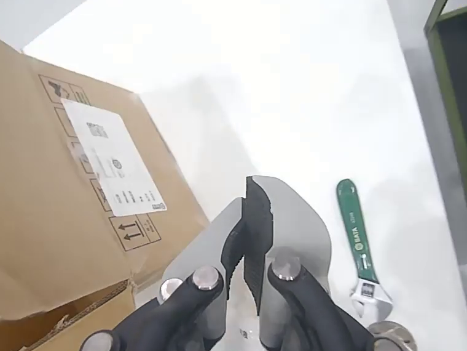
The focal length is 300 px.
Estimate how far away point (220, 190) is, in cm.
37.3
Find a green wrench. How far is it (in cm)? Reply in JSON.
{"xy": [371, 300], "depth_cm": 31.3}
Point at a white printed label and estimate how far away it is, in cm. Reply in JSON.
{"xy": [128, 185], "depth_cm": 28.3}
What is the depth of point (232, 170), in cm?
36.5
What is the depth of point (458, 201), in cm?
81.4
